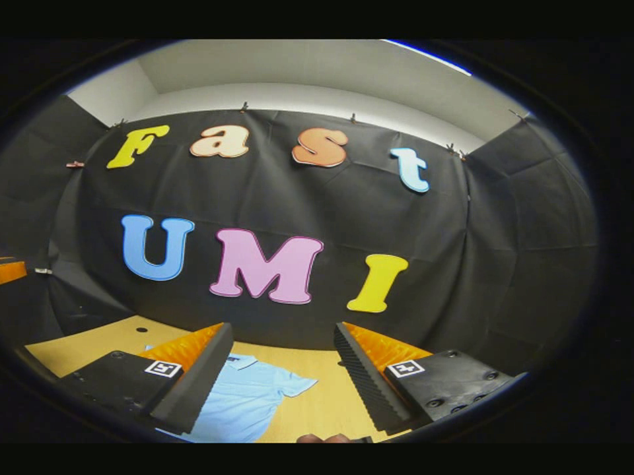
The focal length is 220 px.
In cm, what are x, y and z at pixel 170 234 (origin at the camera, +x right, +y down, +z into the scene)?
(-54.7, -1.6, 65.9)

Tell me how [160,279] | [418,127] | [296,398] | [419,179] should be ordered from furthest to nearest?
[418,127], [419,179], [160,279], [296,398]

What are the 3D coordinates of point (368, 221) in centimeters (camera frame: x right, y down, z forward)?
(19.2, -6.8, 76.9)

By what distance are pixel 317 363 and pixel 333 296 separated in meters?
0.370

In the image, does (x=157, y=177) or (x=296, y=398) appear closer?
(x=296, y=398)

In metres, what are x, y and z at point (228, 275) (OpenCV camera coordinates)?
(-0.314, 0.156, 0.701)

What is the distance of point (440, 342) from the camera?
797mm

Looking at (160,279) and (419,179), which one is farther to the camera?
(419,179)

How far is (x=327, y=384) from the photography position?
60.2cm

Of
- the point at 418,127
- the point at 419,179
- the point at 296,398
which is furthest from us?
the point at 418,127

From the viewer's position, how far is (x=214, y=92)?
33.25 inches

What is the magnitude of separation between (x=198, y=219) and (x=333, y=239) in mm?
507

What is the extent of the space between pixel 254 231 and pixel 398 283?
601 millimetres

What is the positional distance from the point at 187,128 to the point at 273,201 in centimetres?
59.0

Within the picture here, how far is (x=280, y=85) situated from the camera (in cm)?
107.1

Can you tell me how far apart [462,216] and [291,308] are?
937mm

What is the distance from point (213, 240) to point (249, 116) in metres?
0.665

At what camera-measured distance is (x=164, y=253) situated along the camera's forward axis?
657 millimetres

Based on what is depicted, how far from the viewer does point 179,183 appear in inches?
26.69

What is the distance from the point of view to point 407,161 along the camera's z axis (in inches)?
33.88

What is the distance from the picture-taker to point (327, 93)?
3.955 feet

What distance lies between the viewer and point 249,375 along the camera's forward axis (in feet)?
1.865
